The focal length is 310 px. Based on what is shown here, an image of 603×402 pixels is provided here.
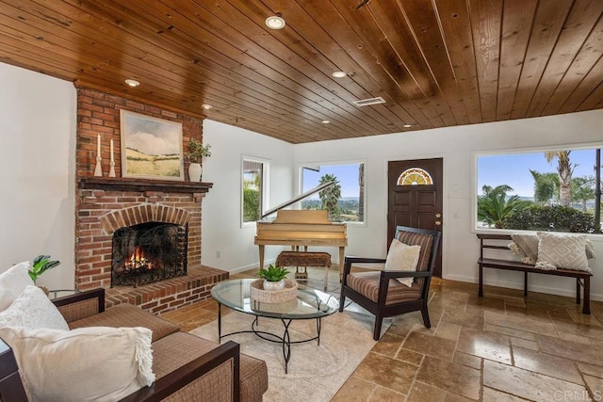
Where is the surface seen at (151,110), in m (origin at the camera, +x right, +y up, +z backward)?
(-1.92, 1.16, -3.92)

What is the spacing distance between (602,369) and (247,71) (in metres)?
3.87

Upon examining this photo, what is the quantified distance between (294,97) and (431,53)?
160 cm

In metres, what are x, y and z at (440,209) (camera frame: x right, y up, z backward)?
(2.34, -0.14, -5.15)

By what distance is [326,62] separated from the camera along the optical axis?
8.81 ft

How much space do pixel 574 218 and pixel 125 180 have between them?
5925mm

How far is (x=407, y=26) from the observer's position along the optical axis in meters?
2.12

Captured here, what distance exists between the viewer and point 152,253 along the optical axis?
13.2 ft

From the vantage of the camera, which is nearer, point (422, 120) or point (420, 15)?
point (420, 15)

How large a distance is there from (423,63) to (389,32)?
661 mm

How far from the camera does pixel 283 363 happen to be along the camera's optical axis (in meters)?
2.46

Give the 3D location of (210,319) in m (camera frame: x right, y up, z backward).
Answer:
(-0.98, -1.28, -3.31)

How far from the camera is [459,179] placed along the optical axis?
16.4 ft

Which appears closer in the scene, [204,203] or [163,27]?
[163,27]

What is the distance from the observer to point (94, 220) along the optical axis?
3.40 metres

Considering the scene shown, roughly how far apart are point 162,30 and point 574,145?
5161 millimetres

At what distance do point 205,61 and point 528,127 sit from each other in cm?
452

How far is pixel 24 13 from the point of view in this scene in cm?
200

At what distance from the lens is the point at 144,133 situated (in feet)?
12.6

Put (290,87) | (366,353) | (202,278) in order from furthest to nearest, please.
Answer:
(202,278), (290,87), (366,353)

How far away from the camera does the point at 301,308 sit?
2.48 metres

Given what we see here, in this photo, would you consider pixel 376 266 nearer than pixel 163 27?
No

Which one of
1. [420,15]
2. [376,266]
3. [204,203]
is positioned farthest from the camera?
[376,266]
